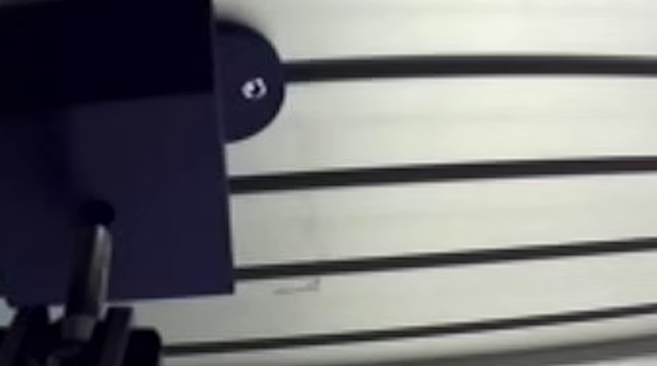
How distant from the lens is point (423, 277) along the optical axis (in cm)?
34.1

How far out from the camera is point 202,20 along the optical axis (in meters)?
0.216

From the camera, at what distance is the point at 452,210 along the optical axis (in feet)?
1.036

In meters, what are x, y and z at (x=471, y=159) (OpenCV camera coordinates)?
(0.059, -0.010, 0.300)

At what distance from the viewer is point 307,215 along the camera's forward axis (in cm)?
30.8

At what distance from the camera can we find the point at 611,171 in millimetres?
315

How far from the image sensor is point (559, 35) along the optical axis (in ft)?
0.879

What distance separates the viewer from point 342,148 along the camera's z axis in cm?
28.9

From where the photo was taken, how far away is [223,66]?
247 mm

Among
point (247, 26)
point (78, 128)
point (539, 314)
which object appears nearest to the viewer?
point (78, 128)

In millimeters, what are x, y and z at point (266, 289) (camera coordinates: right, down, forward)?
(-28, 48, 332)

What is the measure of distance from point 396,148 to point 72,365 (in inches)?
6.53

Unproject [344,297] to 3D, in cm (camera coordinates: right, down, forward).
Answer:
(0.7, 5.3, 34.2)

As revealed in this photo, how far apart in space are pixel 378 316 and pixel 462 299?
0.137 ft

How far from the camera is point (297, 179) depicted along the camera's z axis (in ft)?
0.985

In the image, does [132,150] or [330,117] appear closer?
[132,150]

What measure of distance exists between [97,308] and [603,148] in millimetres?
224

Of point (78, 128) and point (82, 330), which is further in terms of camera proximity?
point (78, 128)

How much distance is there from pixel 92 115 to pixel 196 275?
0.064 m

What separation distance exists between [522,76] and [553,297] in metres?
0.133

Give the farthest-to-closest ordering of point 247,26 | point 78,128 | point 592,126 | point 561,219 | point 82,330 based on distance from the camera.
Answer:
1. point 561,219
2. point 592,126
3. point 247,26
4. point 78,128
5. point 82,330

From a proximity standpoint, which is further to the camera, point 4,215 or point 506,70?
point 506,70

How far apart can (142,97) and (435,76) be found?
0.127 meters
